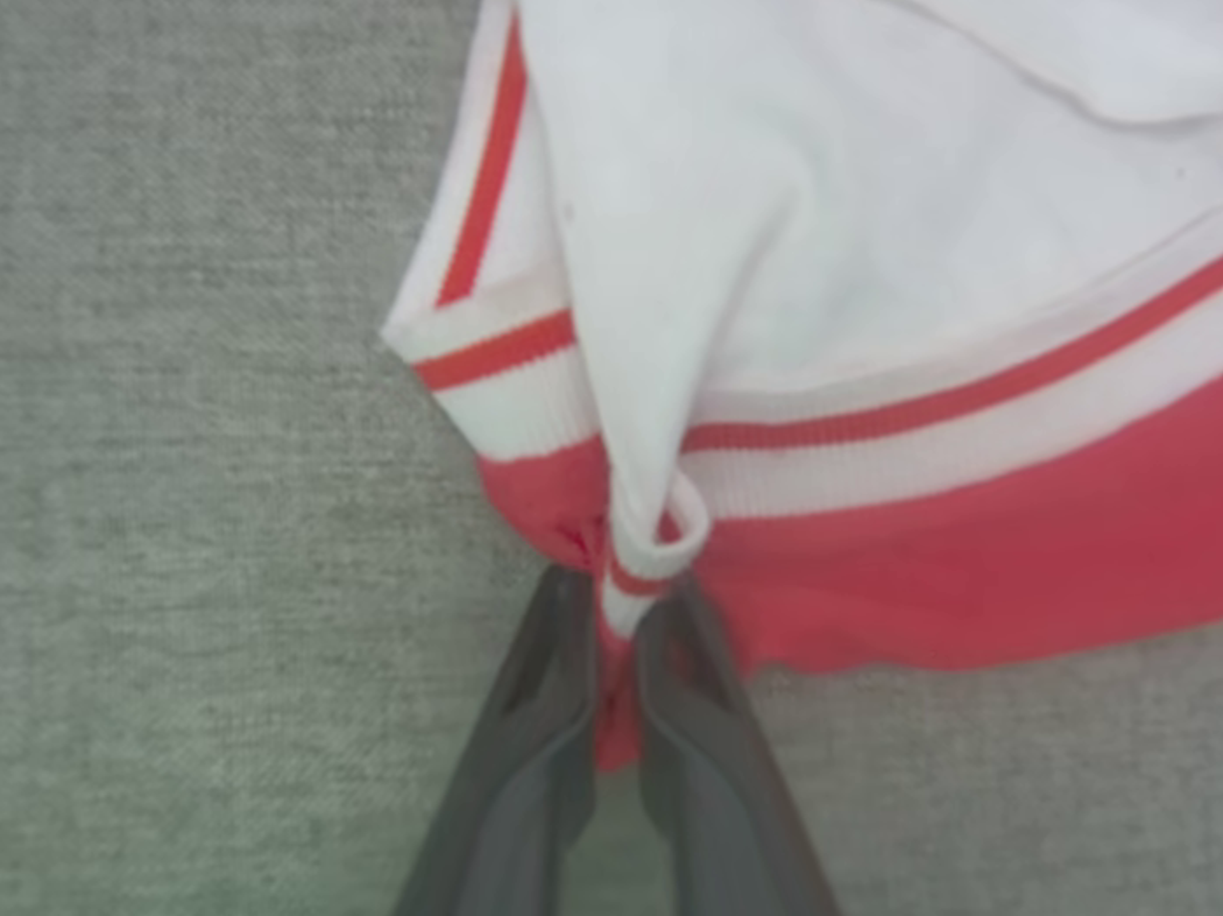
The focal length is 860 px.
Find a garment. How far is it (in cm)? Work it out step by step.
Position in the image: (971, 345)
Opposite edges: (1081, 41), (1081, 647)
Apparent size = 647 - 41 = 606 px
Real size ≈ 7.5 cm
Distance = focal length × real size / apparent size = 860 × 7.5 / 606 = 10.6 cm
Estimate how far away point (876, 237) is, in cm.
10.1
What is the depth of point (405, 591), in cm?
9.5
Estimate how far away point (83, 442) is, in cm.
9.2
